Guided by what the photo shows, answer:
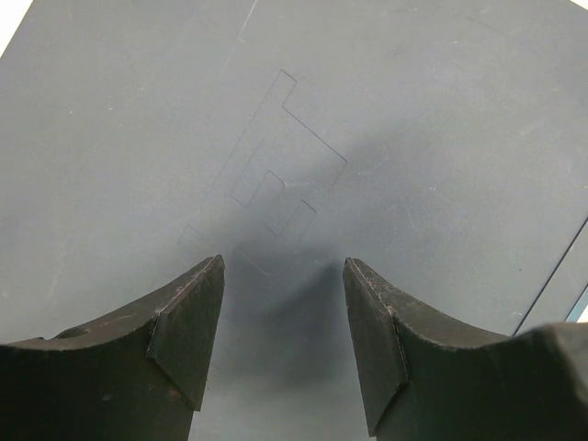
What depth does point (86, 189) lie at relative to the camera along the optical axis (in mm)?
168

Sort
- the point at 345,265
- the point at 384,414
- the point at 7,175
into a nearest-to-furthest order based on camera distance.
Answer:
1. the point at 384,414
2. the point at 345,265
3. the point at 7,175

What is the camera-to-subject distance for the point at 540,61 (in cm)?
15.7

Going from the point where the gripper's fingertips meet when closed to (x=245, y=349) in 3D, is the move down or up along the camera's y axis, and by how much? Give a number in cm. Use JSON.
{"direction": "down", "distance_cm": 4.1}

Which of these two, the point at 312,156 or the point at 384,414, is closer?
the point at 384,414

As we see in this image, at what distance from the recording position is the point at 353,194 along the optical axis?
0.532 feet

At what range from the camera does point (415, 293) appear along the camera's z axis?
0.529 feet

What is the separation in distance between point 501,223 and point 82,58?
207 mm

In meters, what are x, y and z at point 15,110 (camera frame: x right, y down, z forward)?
(-0.134, -0.055, 0.169)

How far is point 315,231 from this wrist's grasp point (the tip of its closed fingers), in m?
0.02

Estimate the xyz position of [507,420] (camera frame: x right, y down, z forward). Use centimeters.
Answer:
(2.4, 2.2, 4.0)

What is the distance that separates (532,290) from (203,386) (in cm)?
14.4

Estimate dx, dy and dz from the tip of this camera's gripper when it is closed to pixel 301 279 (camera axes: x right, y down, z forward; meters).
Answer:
(0.008, 0.008, 0.014)

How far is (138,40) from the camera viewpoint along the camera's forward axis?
0.544 ft

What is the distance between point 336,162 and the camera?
16.2 centimetres

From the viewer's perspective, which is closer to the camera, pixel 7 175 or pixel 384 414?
pixel 384 414

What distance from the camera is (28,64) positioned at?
6.62 inches

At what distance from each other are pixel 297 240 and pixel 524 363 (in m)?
0.13

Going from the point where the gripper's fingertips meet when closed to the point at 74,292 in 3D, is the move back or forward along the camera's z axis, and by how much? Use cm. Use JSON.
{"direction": "forward", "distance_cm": 2.0}

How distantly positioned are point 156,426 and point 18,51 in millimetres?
184

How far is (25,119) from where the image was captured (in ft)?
0.55

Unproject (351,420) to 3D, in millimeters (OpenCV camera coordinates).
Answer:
(25, 89, 163)

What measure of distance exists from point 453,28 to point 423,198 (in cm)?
7.7

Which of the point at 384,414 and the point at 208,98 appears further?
the point at 208,98

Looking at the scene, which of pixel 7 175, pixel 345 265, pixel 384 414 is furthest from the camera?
pixel 7 175

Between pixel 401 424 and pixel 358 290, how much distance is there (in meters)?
0.05

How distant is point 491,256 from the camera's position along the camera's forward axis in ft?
0.52
